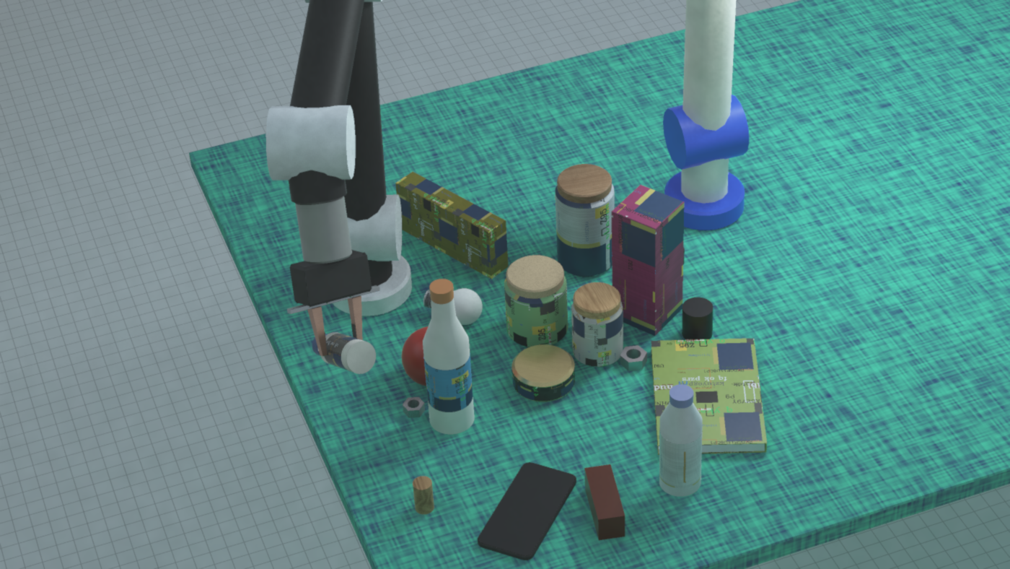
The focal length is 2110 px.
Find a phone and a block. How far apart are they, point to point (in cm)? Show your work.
Phone: pixel (527, 511), depth ≈ 267.9 cm
Block: pixel (604, 502), depth ≈ 264.6 cm
Gap across the image ≈ 9.9 cm
Depth gap = 267.9 − 264.6 = 3.3 cm
Total distance = √(gap across the image² + depth gap²) = √(9.9² + 3.3²) = 10.4 cm
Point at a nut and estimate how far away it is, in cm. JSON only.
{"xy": [413, 404], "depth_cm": 284.6}
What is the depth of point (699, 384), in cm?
283.5
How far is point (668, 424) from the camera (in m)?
2.63
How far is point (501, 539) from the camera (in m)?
2.64
